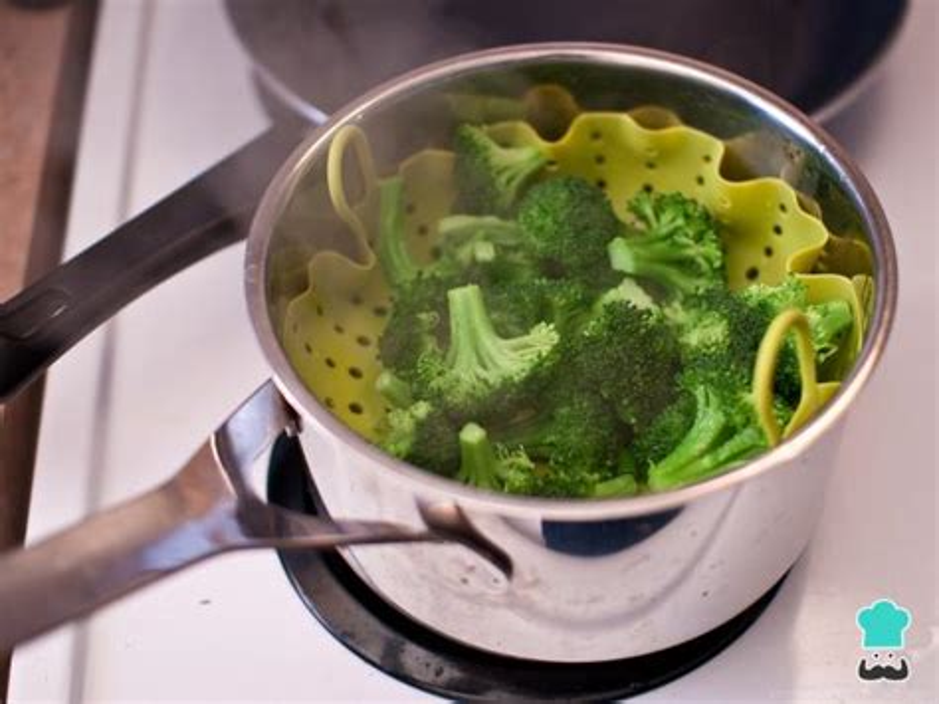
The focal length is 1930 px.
the broccoli floret @ (482,357) observed depth - 603 mm
the broccoli floret @ (482,357) span across - 44 mm
estimated 3D distance, the broccoli stem @ (714,461) to the silicone basket handle @ (771,371) - 35 mm
